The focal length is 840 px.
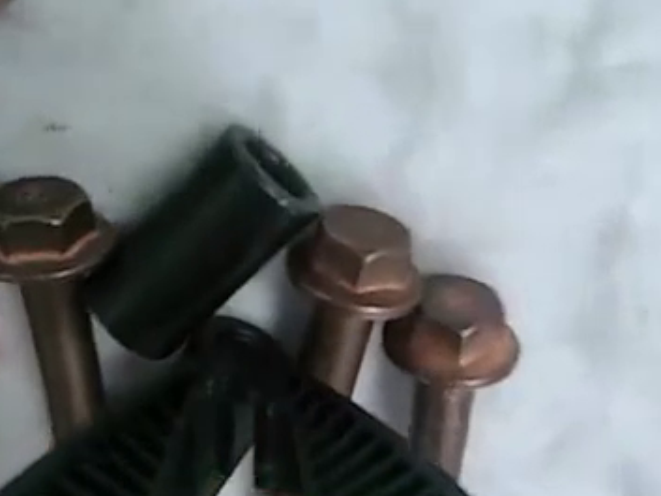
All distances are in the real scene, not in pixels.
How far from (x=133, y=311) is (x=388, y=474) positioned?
44 mm

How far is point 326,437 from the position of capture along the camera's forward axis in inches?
4.45

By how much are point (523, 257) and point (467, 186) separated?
0.015 metres

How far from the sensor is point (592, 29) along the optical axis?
4.68 inches

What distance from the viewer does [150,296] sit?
121 millimetres

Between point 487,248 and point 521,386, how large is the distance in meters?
0.028

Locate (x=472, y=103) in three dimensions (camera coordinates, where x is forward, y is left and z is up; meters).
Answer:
(0.123, -0.020, 0.021)

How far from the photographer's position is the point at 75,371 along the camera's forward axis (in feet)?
0.437

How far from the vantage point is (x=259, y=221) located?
115 mm

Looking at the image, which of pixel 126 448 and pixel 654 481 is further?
pixel 654 481

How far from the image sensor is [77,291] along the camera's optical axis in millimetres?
127

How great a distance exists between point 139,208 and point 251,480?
0.183 feet

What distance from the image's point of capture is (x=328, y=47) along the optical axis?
4.68 inches

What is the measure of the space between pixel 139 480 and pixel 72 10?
0.064 meters

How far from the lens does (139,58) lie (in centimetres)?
11.9

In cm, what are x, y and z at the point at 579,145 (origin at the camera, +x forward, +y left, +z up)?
(12.7, -3.6, 1.5)

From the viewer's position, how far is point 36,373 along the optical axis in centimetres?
14.5

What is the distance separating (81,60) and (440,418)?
77 mm

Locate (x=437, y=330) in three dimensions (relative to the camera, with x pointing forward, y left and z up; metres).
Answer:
(0.127, -0.016, -0.012)
